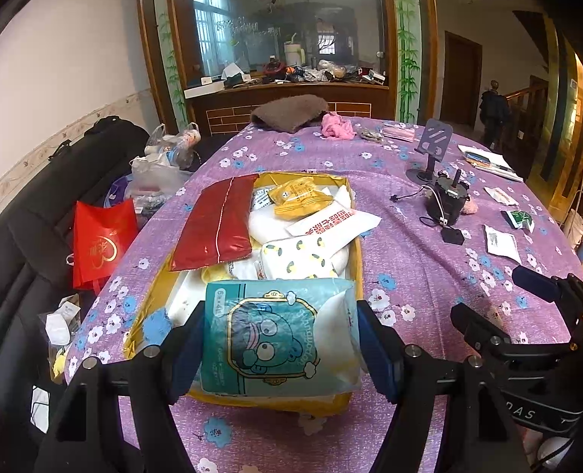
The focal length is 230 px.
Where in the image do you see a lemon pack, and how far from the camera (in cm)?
(301, 255), 18.0 cm

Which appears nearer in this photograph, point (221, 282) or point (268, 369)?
point (268, 369)

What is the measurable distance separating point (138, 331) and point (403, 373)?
0.677ft

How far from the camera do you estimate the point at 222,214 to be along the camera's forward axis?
9.06 inches

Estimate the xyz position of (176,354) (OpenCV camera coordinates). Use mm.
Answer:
(-40, 41, 67)

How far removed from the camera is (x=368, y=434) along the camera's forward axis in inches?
4.79

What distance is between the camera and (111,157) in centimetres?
91.5

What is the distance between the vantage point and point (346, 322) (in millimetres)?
97

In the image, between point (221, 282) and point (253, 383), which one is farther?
point (221, 282)

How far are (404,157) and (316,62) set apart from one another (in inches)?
39.10

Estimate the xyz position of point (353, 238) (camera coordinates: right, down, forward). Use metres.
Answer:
(0.057, 0.001, 0.211)

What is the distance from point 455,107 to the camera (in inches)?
126.40

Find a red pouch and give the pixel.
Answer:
(218, 221)

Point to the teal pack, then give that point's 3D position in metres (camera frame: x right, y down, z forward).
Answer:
(278, 335), at (-0.005, 0.041, 0.091)

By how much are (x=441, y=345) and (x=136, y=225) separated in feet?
2.865

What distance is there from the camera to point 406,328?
19.1 cm

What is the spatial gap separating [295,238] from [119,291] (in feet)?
0.752

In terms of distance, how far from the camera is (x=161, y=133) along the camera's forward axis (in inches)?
43.06

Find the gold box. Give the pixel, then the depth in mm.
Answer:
(357,260), 201 mm

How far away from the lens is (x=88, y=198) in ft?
2.568

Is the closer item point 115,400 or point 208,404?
point 115,400
